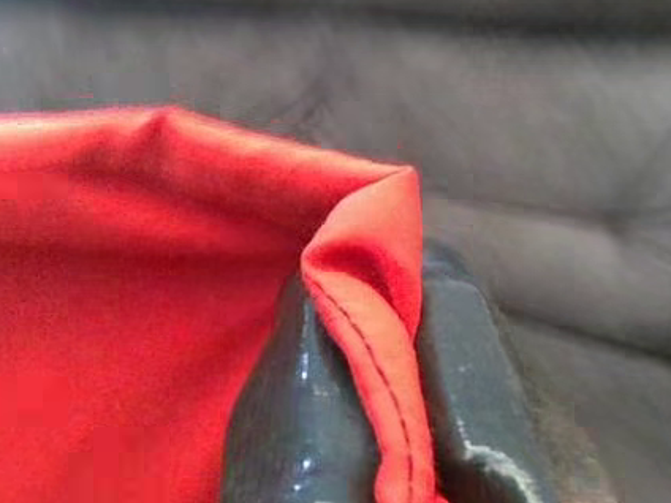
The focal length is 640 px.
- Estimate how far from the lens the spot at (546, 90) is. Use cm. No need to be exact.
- 71 centimeters
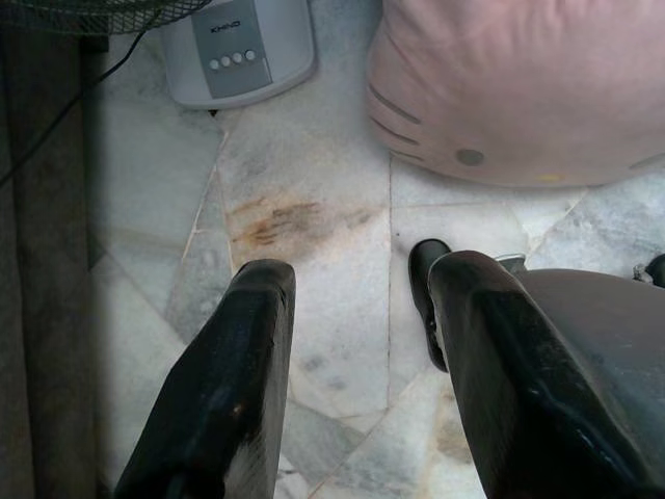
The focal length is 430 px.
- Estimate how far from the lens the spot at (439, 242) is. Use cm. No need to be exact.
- 62 centimeters
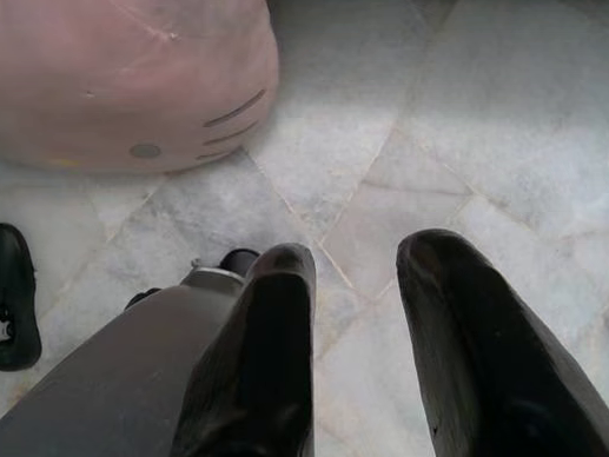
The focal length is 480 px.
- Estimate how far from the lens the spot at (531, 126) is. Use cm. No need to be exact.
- 63 centimeters
